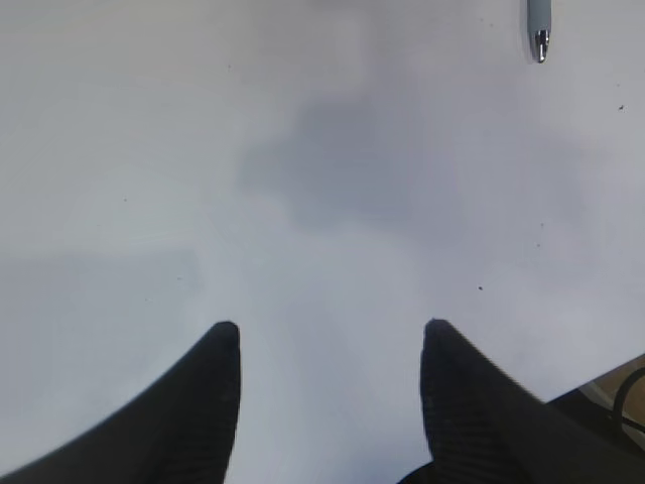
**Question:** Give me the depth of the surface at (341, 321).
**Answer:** 23.9 centimeters

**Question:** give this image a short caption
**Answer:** gripper over a nearly empty white tabletop

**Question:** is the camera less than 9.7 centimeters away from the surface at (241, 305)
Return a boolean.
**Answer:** False

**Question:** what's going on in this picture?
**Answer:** two dark gripper fingers reach over a mostly empty, pale speckled surface, with the tip of a pen at the top right and a dark cable in the bottom right corner.

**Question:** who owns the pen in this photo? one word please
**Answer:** unknown

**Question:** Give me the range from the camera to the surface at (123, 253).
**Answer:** 22.9 centimeters

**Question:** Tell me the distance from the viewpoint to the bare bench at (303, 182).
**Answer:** 24.3 centimeters

